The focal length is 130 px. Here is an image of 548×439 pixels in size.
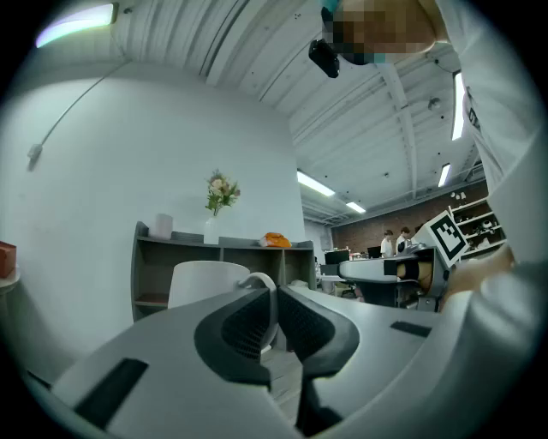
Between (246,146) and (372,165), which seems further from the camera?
(372,165)

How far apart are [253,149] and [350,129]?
1.787m

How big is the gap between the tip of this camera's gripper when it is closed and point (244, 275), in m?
0.037

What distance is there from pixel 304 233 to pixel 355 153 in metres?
2.263

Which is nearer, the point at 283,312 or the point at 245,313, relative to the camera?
the point at 245,313

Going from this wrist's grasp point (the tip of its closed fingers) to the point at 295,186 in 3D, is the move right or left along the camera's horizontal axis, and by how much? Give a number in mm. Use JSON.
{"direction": "right", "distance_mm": 184}

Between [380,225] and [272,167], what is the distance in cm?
596.0

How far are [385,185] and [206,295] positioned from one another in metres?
4.759

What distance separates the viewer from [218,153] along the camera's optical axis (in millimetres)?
726

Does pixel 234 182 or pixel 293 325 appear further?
pixel 234 182

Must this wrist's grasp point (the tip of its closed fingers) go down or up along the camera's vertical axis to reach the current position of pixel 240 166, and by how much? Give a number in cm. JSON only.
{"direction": "up", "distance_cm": 40.5}

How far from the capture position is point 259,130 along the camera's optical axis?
1.052 meters

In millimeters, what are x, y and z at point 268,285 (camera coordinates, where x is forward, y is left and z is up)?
(105, 5, -57)

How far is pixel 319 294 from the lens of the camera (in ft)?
0.290

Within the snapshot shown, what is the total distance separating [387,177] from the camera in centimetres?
279.2

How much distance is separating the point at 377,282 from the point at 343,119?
2.253 m

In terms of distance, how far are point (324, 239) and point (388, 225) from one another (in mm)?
2912

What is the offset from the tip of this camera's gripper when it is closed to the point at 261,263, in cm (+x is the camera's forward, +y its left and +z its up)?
(59.4, 8.0, -19.3)

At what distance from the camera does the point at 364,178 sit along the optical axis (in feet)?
9.608

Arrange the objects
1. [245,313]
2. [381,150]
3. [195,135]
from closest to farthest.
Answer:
1. [245,313]
2. [195,135]
3. [381,150]

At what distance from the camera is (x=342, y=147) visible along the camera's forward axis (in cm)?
200.8

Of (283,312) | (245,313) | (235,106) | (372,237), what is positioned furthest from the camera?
(372,237)

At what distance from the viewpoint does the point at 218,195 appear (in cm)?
49.6

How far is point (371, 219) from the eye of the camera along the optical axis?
502.7 centimetres

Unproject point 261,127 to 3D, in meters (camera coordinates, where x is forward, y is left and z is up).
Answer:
(1.084, 0.123, 0.892)

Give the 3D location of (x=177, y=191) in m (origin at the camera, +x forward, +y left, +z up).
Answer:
(0.532, 0.466, 0.137)

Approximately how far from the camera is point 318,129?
1.680 m
